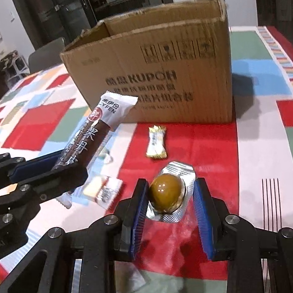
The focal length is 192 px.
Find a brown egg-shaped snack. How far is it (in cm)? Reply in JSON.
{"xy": [168, 191], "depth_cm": 11.6}
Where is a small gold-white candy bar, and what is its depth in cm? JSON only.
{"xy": [157, 143], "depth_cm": 25.8}
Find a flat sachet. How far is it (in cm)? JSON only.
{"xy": [101, 188], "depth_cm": 23.0}
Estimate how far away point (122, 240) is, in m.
0.07
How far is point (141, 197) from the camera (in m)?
0.10
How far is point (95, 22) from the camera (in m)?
1.42
